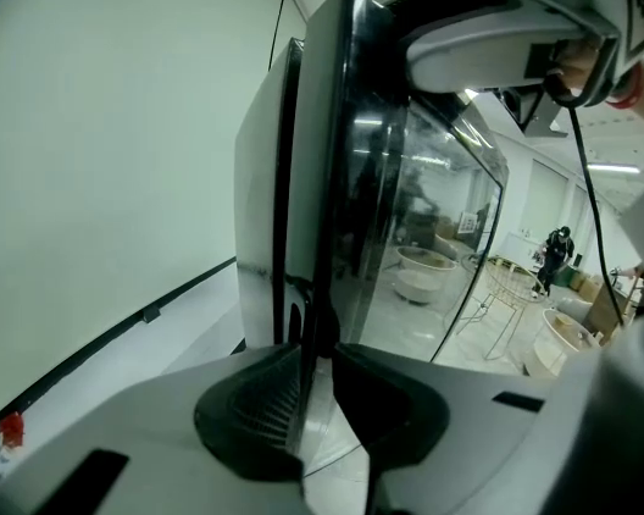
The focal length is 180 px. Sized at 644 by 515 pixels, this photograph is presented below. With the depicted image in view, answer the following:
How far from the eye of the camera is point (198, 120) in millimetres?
573

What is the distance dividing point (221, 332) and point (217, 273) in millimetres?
414

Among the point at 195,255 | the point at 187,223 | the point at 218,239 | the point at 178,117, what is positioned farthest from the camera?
the point at 218,239

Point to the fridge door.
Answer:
[348,180]

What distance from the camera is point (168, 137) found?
0.485 meters

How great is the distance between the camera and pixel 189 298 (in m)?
0.801

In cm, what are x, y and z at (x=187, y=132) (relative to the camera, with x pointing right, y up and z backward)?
(-54.5, 50.5, -55.0)

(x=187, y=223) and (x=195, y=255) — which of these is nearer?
(x=187, y=223)

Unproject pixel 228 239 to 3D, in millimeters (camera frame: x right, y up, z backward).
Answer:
(-545, 101, -1002)

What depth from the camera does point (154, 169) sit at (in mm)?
476

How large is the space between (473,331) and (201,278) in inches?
90.25

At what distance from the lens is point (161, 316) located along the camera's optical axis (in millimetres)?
648

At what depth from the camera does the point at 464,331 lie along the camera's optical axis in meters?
1.438

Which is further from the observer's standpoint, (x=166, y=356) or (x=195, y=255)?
(x=195, y=255)

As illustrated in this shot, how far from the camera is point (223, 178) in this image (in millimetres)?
841

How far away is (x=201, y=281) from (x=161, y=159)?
2.220 ft

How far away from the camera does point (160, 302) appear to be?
677mm

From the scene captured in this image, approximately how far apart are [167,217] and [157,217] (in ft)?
0.148
